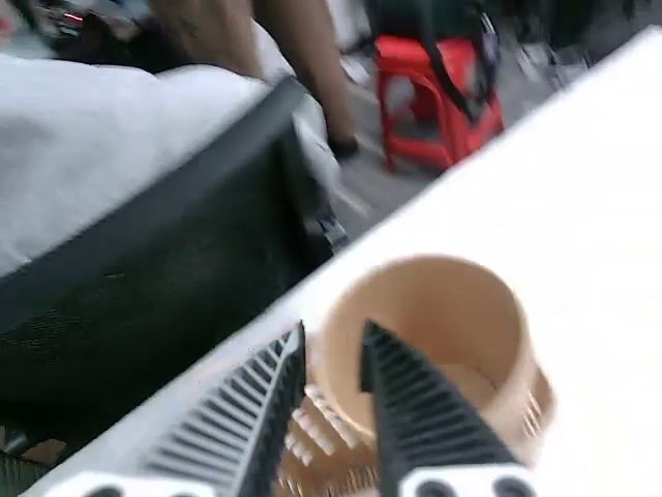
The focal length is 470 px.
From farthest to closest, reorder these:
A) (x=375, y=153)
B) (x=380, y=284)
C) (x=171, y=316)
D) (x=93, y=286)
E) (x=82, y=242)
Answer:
1. (x=375, y=153)
2. (x=171, y=316)
3. (x=93, y=286)
4. (x=82, y=242)
5. (x=380, y=284)

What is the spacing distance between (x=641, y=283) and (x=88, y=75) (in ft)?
1.511

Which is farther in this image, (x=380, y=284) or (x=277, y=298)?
(x=277, y=298)

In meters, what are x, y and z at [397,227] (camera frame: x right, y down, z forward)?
(0.067, -0.022, 0.465)

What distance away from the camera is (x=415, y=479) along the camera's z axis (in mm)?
76

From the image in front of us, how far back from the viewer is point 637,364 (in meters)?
0.322

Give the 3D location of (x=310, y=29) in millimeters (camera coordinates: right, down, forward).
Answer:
(-53, -576, 1232)

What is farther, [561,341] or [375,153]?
[375,153]

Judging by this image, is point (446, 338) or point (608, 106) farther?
point (608, 106)

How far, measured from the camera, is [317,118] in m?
0.506

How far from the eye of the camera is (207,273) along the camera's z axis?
46.7 centimetres

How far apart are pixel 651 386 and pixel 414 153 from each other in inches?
43.09

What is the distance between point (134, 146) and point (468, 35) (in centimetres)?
107.1

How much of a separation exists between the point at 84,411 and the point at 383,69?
1031 millimetres

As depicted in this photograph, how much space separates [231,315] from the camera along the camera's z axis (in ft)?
1.756

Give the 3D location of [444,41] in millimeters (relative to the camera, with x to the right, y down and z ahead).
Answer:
(282, -515, 1167)

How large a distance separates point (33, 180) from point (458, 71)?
1068mm

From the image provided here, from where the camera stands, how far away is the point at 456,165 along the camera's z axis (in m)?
1.323

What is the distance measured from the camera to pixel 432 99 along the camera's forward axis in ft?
4.512

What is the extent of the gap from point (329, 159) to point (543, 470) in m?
0.363

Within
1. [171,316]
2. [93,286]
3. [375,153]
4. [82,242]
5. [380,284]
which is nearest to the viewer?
[380,284]

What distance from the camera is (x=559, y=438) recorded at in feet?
1.007

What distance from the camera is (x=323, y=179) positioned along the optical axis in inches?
20.79
